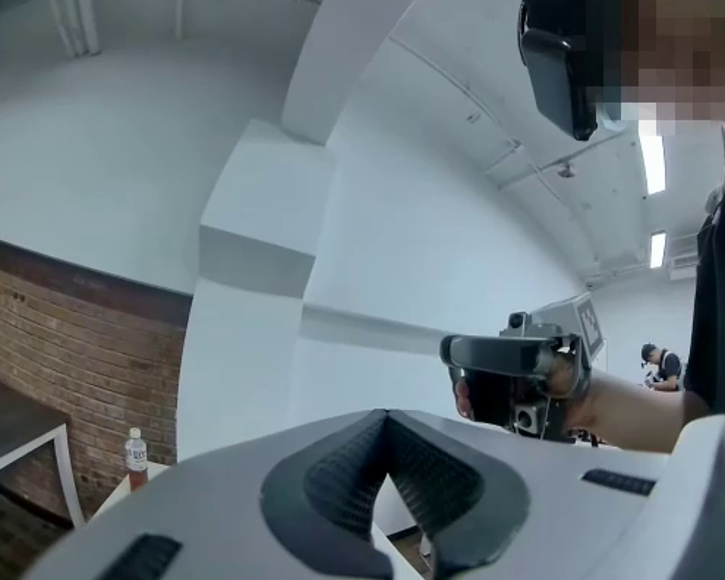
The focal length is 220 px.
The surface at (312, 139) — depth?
31.8 inches
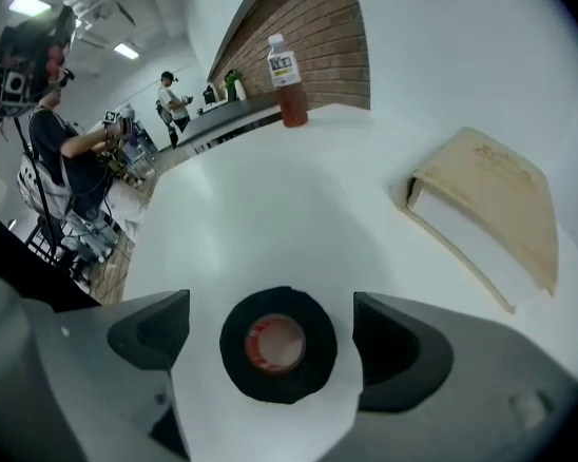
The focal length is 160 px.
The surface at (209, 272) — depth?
6.0 inches
